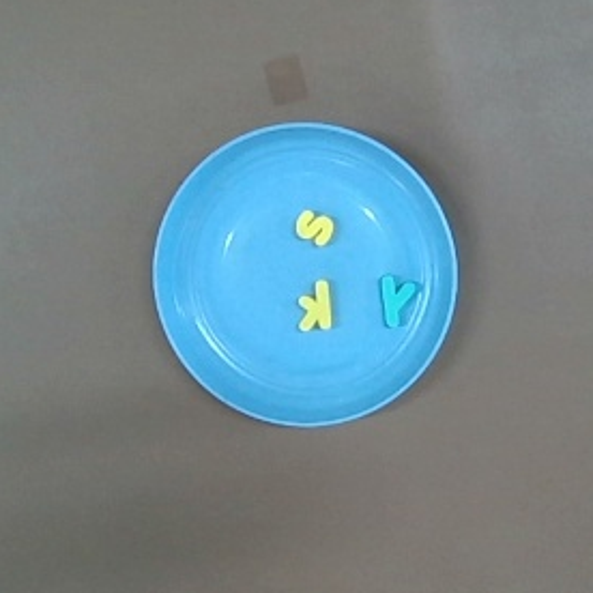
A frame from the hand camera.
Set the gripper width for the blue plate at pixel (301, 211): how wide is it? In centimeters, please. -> 19.8 cm.
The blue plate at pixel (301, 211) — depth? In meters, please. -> 0.555 m.
